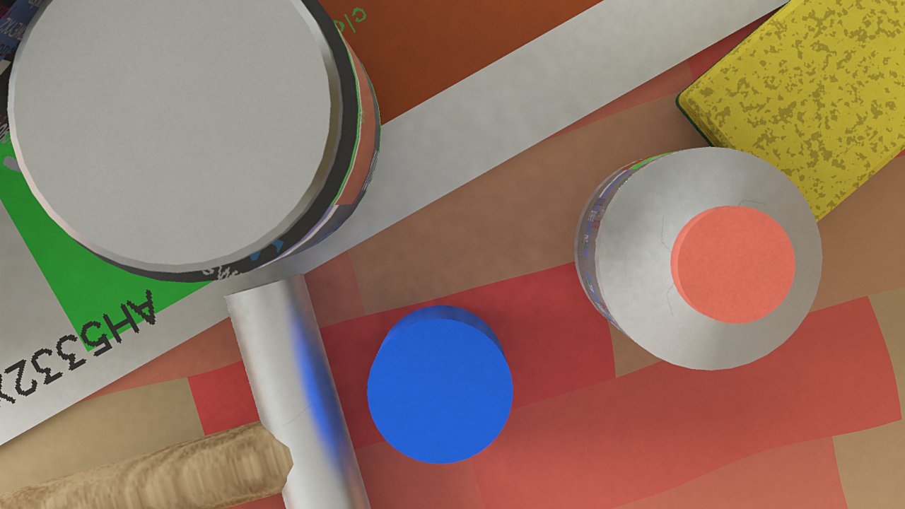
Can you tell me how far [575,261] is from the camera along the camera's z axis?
0.52 metres

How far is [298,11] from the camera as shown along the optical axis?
36.5cm

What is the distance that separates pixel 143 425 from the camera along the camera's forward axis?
1.710 ft

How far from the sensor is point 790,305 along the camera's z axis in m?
0.42

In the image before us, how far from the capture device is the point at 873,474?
522mm

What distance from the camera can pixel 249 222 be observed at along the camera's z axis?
0.37 metres

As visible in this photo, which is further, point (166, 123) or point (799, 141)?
point (799, 141)

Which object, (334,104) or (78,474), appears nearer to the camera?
(334,104)

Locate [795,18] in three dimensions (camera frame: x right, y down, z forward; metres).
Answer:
(0.109, -0.075, 0.491)

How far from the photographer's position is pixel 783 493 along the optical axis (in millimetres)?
522

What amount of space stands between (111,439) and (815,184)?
24.8 centimetres

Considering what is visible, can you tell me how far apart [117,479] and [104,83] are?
175 mm

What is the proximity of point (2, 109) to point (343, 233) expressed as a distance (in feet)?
0.42

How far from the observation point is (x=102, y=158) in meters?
0.37

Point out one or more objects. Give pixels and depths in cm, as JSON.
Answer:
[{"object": "bottle", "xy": [700, 256], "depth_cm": 39.2}]

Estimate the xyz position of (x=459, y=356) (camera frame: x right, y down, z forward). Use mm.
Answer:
(2, 31, 461)

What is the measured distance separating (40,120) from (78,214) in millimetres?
24

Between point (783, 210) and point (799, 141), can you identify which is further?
point (799, 141)
